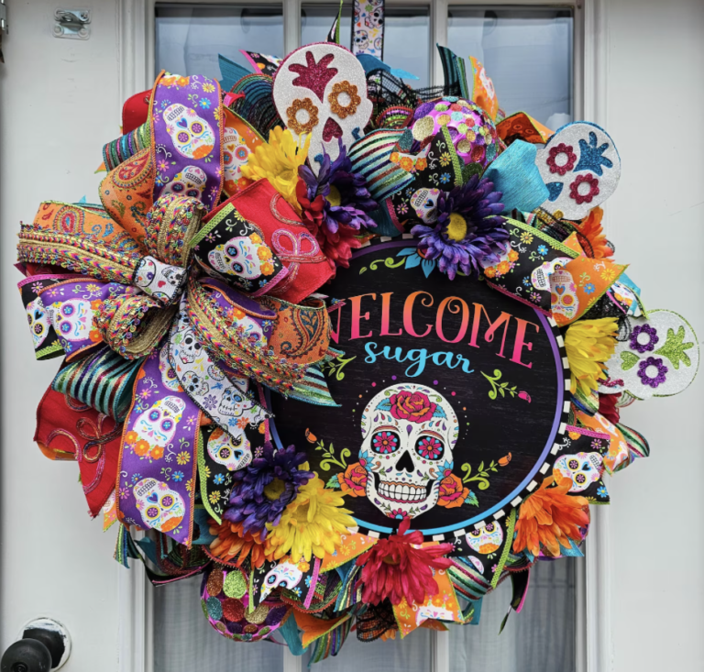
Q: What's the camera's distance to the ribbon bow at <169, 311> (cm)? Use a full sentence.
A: The distance from the camera to the ribbon bow at <169, 311> is 76.9 centimeters.
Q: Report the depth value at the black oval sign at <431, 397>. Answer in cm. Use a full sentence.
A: The z-distance from the camera to the black oval sign at <431, 397> is 80.8 centimeters.
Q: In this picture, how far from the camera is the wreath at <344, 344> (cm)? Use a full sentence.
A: The z-distance from the camera to the wreath at <344, 344> is 80.4 centimeters.
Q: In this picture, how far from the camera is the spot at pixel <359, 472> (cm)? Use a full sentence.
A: In this image, the depth of the spot at pixel <359, 472> is roughly 80.5 centimeters.
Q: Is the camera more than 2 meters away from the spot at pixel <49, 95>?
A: Nope.
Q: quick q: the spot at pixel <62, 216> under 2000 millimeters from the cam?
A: Yep.
